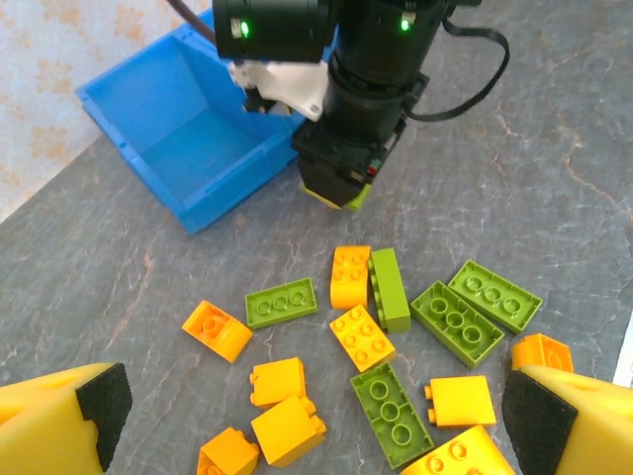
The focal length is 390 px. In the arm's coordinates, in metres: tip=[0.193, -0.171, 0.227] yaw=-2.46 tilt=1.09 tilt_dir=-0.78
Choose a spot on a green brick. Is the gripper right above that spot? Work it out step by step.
Green brick: at (403, 435)
Going straight down, the gripper lands at: (385, 472)
Gap right in the image ≈ 0.016 m
Gap up in the image ≈ 0.021 m
Image right, in the arm's axes = (cos(yaw), sin(yaw)) = (cos(-2.46), sin(-2.46)) = (-0.777, -0.630)
Image up, in the arm's axes = (-sin(yaw), cos(yaw)) = (0.630, -0.777)
Move = gap right × image right + gap up × image up = 0.016 × (-0.777, -0.630) + 0.021 × (0.630, -0.777) = (0.001, -0.026) m
New position = tip + move = (0.193, -0.171) + (0.001, -0.026) = (0.194, -0.197) m
Distance to move = √(0.001² + (-0.026)²) = 0.026 m
Lined up (within 0.02 m)? 0.026 ≥ 0.02, so no
